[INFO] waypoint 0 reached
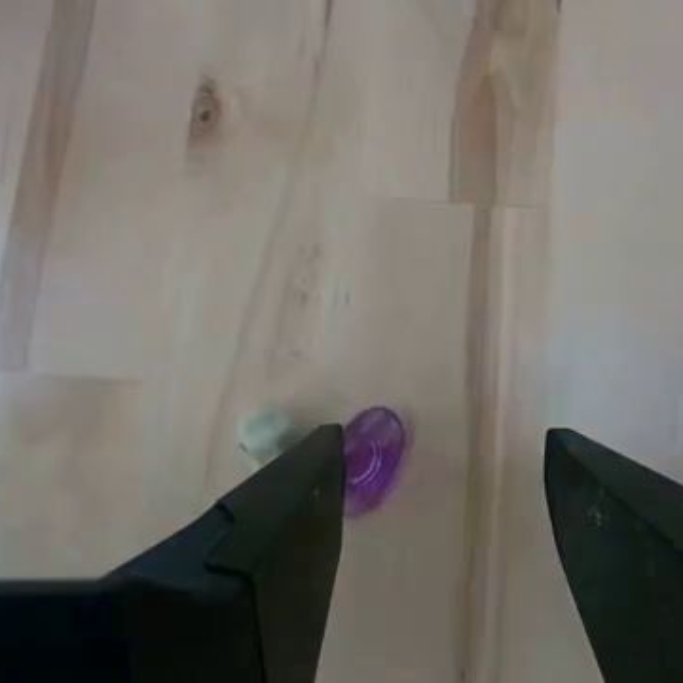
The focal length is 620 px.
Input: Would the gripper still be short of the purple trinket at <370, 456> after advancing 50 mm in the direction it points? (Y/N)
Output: N
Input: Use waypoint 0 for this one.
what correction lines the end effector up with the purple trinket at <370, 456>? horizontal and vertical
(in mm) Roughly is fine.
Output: 14 left, 11 down
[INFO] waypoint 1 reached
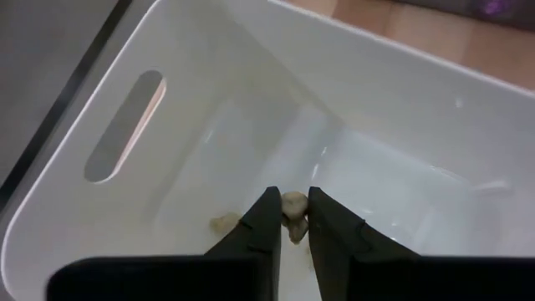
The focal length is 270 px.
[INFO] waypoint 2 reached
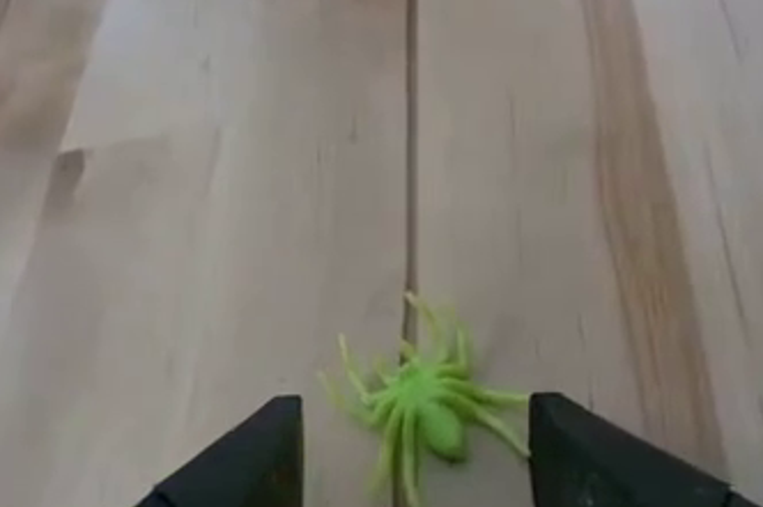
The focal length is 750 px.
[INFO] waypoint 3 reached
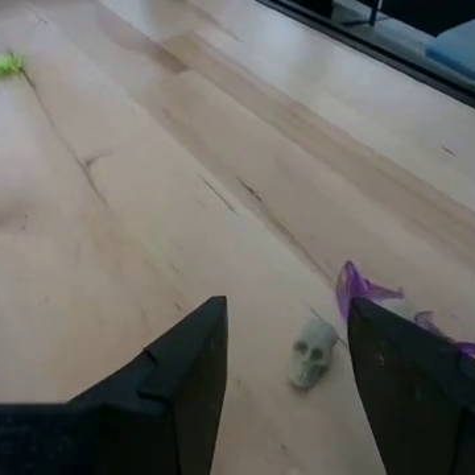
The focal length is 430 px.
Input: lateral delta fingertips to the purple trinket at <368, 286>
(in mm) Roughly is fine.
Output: 29 right
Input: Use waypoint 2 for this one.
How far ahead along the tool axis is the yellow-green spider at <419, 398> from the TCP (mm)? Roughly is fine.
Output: 9
